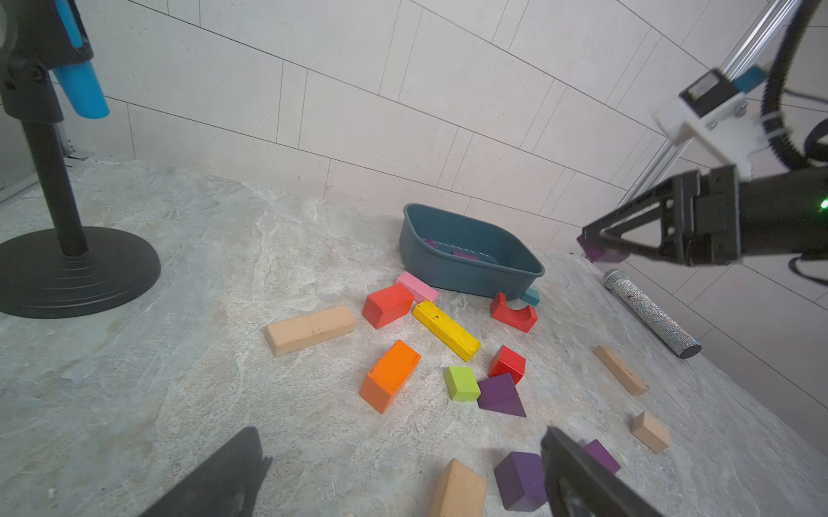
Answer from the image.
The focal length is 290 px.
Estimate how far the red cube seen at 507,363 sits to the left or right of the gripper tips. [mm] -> right 125 millimetres
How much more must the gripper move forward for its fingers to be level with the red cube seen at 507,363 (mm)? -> 201 millimetres
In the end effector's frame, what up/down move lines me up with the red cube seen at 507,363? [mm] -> down 167 millimetres
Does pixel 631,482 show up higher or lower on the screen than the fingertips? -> lower
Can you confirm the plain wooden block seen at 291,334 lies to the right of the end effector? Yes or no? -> no
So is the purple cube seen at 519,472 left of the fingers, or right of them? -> right
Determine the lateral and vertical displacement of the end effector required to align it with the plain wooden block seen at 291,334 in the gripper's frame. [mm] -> left 113 millimetres, down 99 millimetres
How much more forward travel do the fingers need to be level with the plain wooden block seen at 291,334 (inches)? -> 6.6 inches
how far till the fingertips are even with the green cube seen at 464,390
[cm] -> 15.8 centimetres
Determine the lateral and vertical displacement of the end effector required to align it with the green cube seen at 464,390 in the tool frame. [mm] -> right 64 millimetres, down 162 millimetres
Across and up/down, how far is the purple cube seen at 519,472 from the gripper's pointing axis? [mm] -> right 96 millimetres, down 165 millimetres
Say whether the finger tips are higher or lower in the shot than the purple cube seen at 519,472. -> higher
